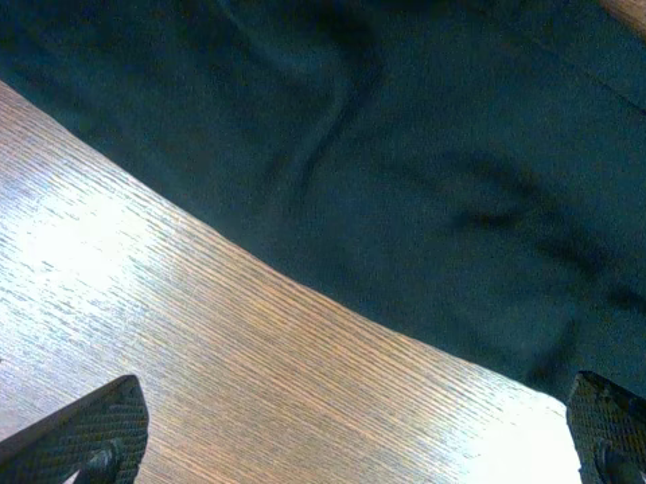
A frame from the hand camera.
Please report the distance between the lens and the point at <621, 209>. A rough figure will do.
5 inches
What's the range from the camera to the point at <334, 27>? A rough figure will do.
6 inches
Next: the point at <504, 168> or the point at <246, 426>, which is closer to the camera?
the point at <504, 168>
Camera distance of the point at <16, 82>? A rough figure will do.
7 inches
